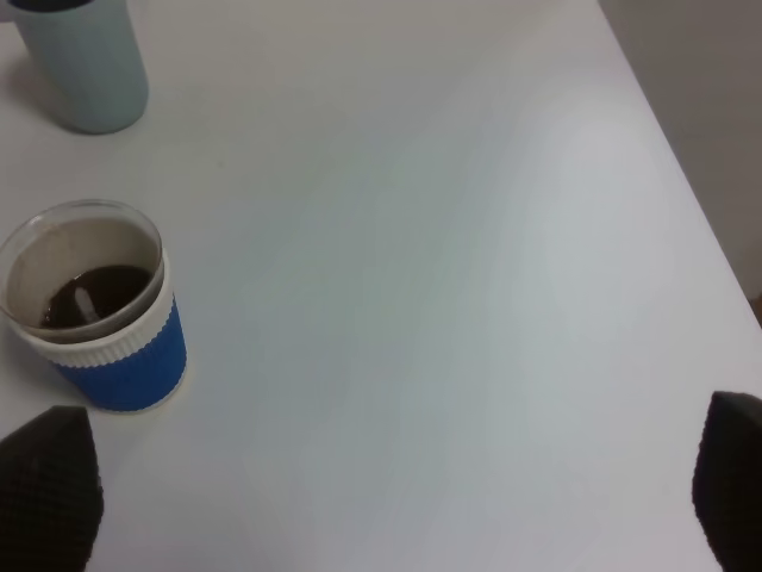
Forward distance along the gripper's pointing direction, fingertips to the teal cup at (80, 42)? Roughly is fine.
Approx. 37 centimetres.
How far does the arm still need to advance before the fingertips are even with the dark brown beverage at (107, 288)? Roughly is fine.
Estimated 22 centimetres.
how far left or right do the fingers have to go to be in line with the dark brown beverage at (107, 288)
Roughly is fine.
Close to 12 centimetres to the left.
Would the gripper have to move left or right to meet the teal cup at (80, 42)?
Easy: left.
